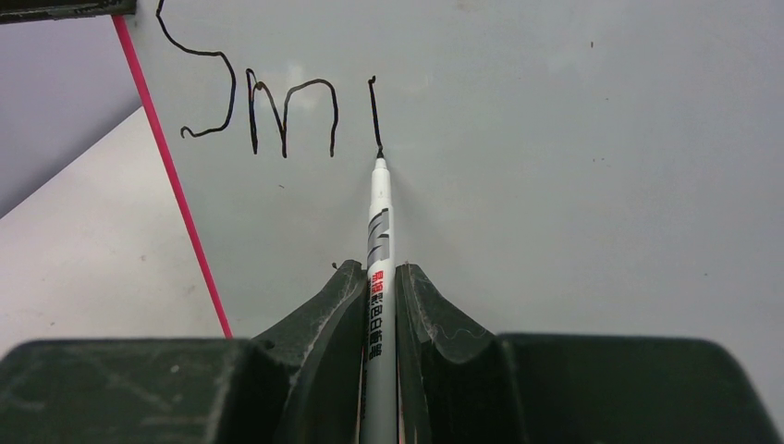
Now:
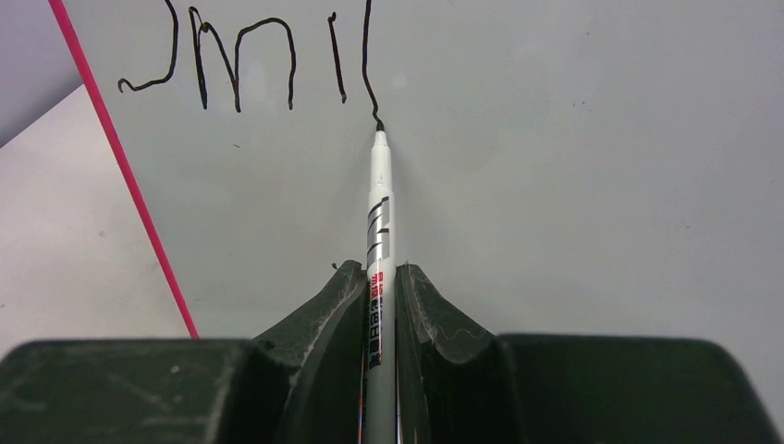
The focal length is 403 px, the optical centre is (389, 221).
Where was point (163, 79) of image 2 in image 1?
[219, 127]
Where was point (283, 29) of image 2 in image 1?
[328, 88]
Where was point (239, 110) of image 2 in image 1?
[286, 156]
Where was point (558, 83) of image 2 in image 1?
[575, 140]
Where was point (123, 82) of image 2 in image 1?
[185, 130]
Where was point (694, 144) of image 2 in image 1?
[704, 197]
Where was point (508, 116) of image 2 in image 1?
[528, 167]
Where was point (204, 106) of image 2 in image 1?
[255, 152]
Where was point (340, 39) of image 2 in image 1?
[378, 99]
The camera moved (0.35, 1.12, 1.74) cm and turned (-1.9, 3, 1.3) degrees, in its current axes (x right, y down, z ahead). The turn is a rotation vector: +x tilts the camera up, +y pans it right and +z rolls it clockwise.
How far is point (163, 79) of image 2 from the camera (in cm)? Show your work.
Match in image 1: (219, 127)
Lens distortion: small
Without the rotation = (219, 127) rotated by (1.9, -3, -1.3) degrees = (190, 115)
Disparity in y = 115 - 79 = 36 px
Pixels from centre = 115 - 221 = -106 px
Depth = (focal length × move down - pixels from centre × move ahead) / disparity = (403 × 1.12 - (-106) × 1.74) / 36 = (451.36 - (-184.44)) / 36 = 635.8 / 36 = 17.7 cm
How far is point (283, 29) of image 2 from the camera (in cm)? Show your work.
Match in image 1: (328, 88)
Lens distortion: small
Without the rotation = (328, 88) rotated by (1.9, -3, -1.3) degrees = (302, 73)
Disparity in y = 73 - 29 = 44 px
Pixels from centre = 73 - 221 = -148 px
Depth = (focal length × move down - pixels from centre × move ahead) / disparity = (403 × 1.12 - (-148) × 1.74) / 44 = (451.36 - (-257.52)) / 44 = 708.88 / 44 = 16.1 cm
